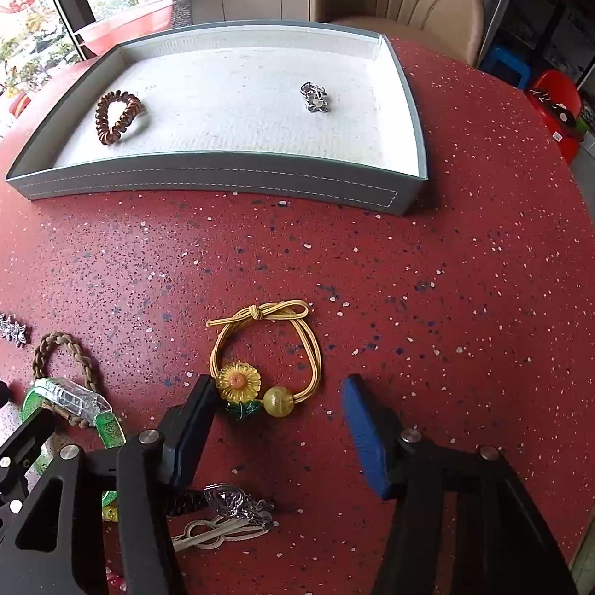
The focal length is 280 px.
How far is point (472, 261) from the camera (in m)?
0.14
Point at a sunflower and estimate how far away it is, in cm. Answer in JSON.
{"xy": [238, 382], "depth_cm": 11.7}
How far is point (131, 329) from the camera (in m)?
0.13
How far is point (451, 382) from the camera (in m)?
0.12
